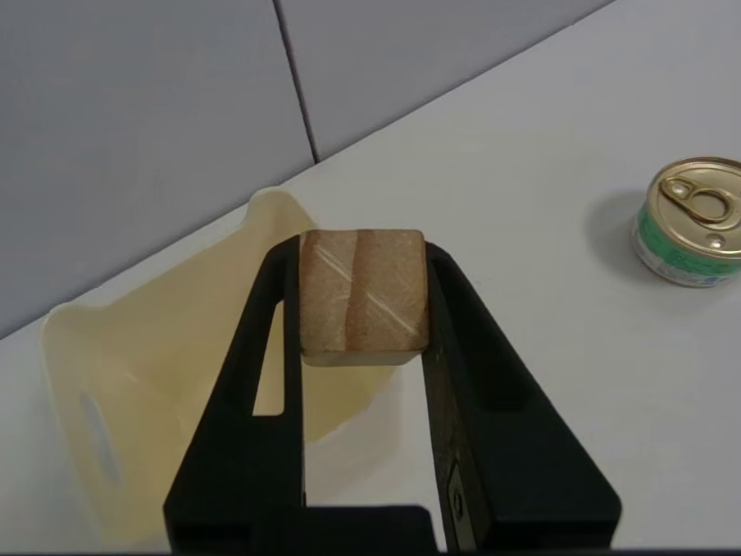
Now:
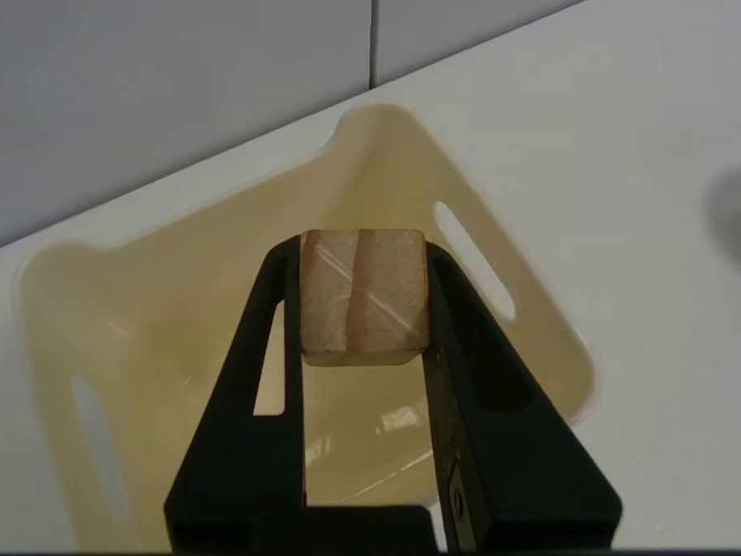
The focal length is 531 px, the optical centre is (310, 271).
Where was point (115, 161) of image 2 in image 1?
[113, 241]
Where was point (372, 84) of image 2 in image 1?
[316, 160]
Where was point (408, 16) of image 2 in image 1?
[331, 104]
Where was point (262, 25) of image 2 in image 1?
[212, 128]
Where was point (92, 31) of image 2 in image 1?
[84, 150]
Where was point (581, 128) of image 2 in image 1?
[484, 174]
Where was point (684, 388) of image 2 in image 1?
[572, 376]
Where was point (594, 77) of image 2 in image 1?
[494, 131]
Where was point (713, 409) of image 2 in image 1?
[595, 391]
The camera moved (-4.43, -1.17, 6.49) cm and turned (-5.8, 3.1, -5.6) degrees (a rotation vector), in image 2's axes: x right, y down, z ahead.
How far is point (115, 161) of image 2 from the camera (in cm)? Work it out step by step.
Same point in image 1: (113, 241)
Lens distortion: small
With the camera's turn undone = (113, 241) rotated by (5.8, -3.1, 5.6) degrees = (84, 164)
Shift in x = 84 - 115 = -31 px
Pixels from centre = 84 - 310 = -226 px
Depth = (focal length · move right - pixels from centre · move ahead) / shift = (531 · (-4.43) - (-226) · 6.49) / (-31) = (-2352.33 - (-1466.74)) / (-31) = -885.59 / (-31) = 28.6 cm
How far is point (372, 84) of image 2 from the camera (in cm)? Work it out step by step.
Same point in image 1: (316, 160)
Lens distortion: small
With the camera's turn undone = (316, 160) rotated by (5.8, -3.1, 5.6) degrees = (301, 102)
Shift in x = 301 - 372 = -71 px
Pixels from centre = 301 - 310 = -9 px
Depth = (focal length · move right - pixels from centre · move ahead) / shift = (531 · (-4.43) - (-9) · 6.49) / (-71) = (-2352.33 - (-58.41)) / (-71) = -2293.92 / (-71) = 32.3 cm
